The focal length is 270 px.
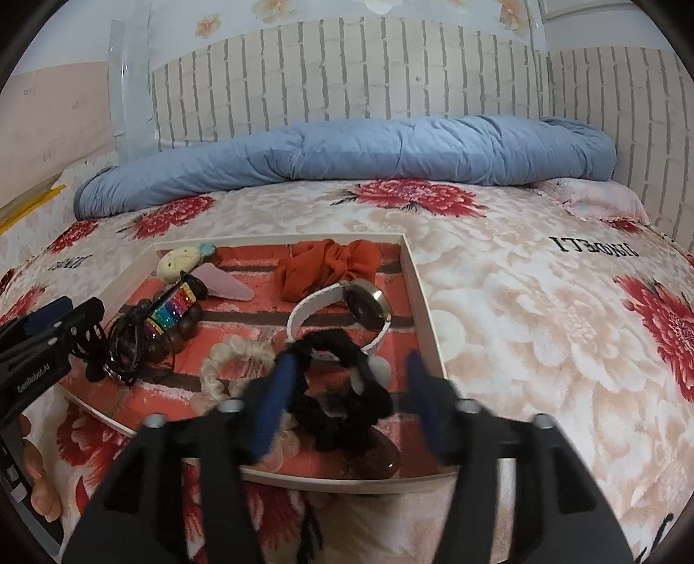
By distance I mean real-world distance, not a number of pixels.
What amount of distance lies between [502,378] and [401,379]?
0.072m

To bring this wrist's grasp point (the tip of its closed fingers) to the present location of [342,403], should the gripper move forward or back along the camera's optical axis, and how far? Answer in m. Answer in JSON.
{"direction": "forward", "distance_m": 0.026}

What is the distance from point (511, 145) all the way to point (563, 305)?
1.778 ft

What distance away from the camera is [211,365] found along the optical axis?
0.142 m

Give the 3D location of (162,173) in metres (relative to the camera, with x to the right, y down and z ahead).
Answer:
(-0.563, -0.335, 0.613)

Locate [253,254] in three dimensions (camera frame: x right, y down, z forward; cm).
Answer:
(-11.0, -3.5, 29.7)

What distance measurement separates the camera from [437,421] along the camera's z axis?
7.2 cm

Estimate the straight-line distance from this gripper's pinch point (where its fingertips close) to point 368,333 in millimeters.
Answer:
76

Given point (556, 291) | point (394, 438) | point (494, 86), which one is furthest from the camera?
point (494, 86)

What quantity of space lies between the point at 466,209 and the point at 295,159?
1.374 feet

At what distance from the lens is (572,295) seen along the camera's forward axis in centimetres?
21.4

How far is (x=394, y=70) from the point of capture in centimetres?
77.5

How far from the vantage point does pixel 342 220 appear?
38.5 centimetres

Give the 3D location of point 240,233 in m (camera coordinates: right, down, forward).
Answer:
(-0.163, -0.078, 0.377)

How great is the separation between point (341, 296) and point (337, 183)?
1.552 ft

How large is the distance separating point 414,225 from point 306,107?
85.3 cm

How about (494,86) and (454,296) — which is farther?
(494,86)

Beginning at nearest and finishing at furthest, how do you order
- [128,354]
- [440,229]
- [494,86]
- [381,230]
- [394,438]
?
[394,438], [128,354], [440,229], [381,230], [494,86]

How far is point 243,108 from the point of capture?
0.860 meters

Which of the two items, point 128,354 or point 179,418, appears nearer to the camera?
point 179,418

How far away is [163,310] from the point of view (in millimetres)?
178

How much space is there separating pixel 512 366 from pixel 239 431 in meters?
0.176

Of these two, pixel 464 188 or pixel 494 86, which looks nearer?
pixel 464 188

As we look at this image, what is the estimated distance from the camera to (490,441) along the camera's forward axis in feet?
0.187

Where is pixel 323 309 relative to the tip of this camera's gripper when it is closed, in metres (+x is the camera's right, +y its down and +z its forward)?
(-0.022, -0.015, 0.099)

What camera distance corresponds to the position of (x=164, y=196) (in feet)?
2.038

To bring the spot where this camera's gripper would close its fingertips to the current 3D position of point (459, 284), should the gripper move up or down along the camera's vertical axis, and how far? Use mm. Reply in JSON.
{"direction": "up", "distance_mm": 36}
